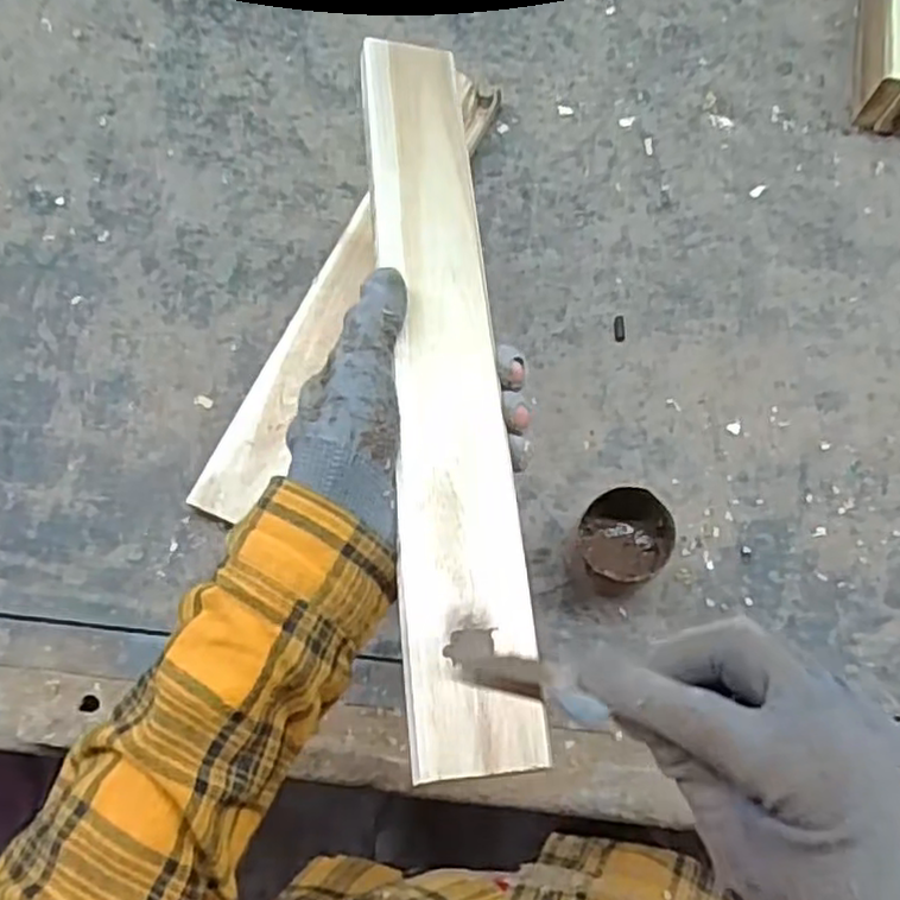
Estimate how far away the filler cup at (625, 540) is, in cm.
47.6
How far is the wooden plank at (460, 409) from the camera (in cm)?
35.1
